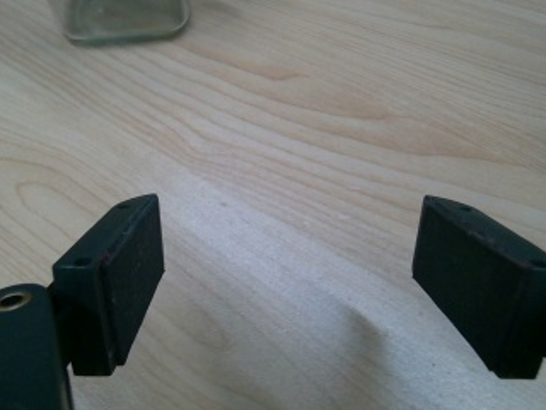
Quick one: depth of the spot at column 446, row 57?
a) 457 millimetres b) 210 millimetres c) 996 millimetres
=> b
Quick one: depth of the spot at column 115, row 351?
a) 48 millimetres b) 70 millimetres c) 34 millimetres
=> b
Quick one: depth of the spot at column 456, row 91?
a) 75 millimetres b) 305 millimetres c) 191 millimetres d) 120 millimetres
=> c
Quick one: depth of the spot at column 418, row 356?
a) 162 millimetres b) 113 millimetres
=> b
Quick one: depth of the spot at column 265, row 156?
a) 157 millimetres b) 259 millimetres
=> a
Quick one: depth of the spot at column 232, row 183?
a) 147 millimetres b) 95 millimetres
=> a
